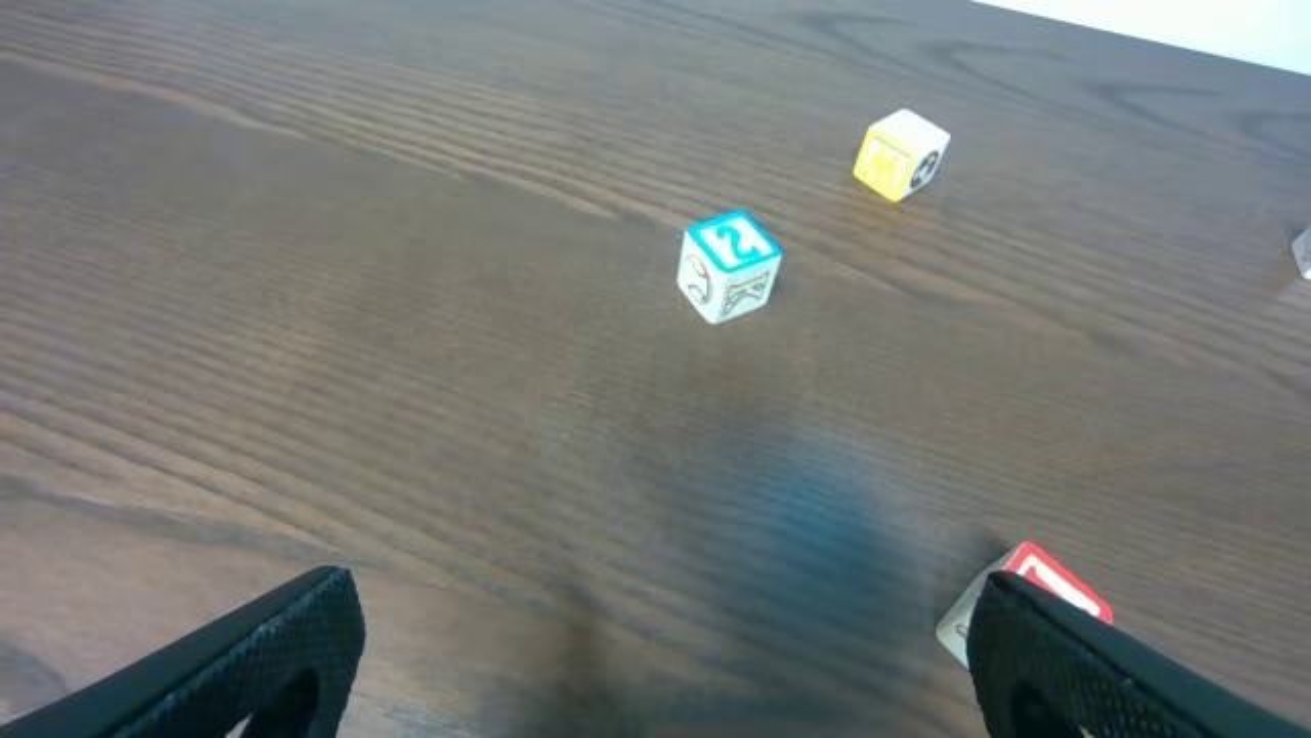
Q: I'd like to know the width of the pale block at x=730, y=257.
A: About 40 mm.
